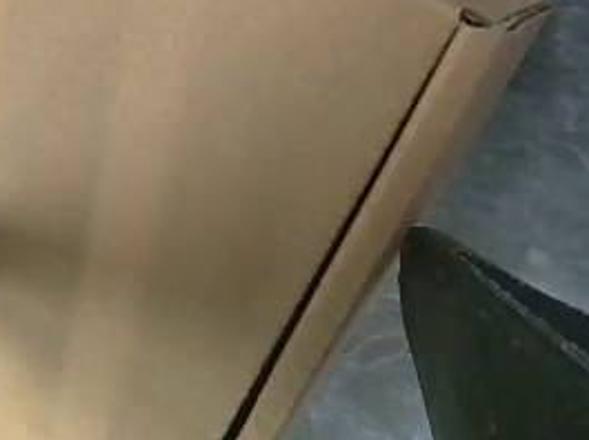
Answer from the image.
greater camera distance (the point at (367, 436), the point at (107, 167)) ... The point at (367, 436).
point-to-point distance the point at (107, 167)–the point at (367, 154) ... 41 mm.
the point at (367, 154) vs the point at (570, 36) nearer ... The point at (367, 154).
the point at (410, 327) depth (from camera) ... 149 mm.
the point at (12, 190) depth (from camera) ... 140 mm.
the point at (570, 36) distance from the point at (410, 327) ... 60 mm.
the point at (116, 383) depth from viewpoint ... 142 mm.
